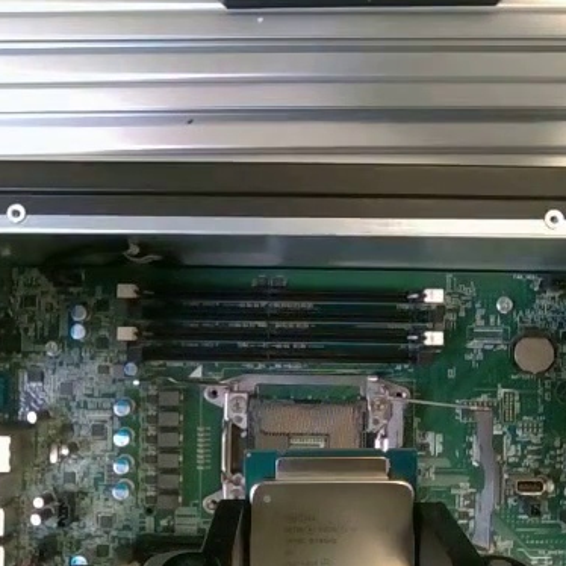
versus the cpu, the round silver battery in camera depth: farther
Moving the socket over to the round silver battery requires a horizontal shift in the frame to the right.
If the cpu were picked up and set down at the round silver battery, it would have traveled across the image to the right.
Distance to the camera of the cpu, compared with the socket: closer.
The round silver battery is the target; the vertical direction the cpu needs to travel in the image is up.
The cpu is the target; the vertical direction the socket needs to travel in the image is down.
